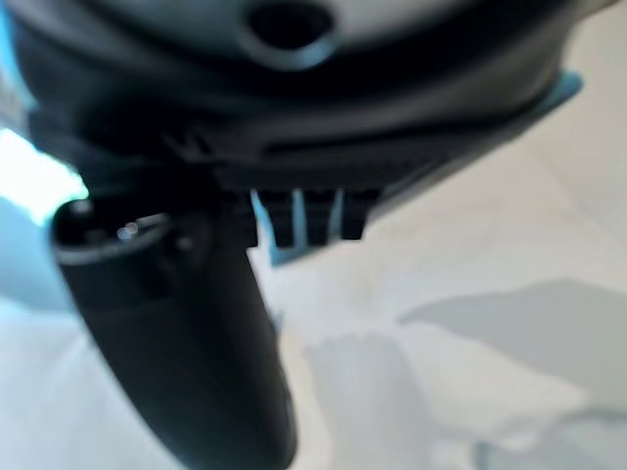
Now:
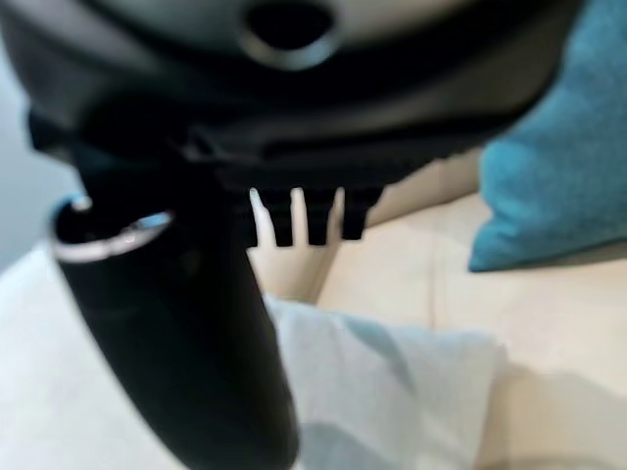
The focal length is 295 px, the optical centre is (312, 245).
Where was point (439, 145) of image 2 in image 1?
on the gripper
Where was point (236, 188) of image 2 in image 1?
on the gripper
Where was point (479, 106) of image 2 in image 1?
on the gripper
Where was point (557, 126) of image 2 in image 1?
hidden
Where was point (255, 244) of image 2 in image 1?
on the gripper
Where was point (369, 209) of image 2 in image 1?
on the gripper
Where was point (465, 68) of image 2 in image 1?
on the gripper
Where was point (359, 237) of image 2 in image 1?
on the gripper
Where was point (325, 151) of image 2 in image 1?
on the gripper
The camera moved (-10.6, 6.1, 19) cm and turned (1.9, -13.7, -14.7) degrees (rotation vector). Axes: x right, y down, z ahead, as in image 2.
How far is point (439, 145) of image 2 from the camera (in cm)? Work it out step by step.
Match in image 1: it moves with the camera, so can't triangulate
Depth by eye ~ 5.7 cm
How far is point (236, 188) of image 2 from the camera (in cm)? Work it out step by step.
Match in image 1: it moves with the camera, so can't triangulate
Depth by eye ~ 7.1 cm
